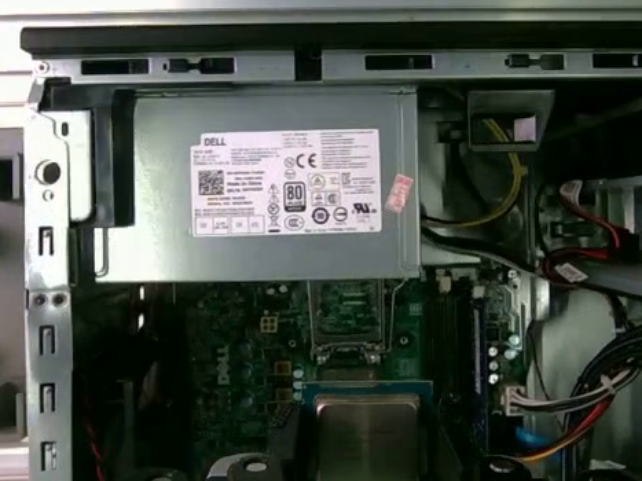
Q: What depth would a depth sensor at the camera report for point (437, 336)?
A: Roughly 36.3 cm from the viewpoint.
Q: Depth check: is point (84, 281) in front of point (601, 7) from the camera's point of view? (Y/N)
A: Y.
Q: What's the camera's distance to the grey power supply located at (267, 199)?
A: I'd estimate 22.4 cm.
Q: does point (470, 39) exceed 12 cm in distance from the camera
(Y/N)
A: Y.
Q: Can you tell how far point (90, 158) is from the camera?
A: Maybe 21.2 cm.
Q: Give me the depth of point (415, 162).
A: Roughly 22.3 cm.
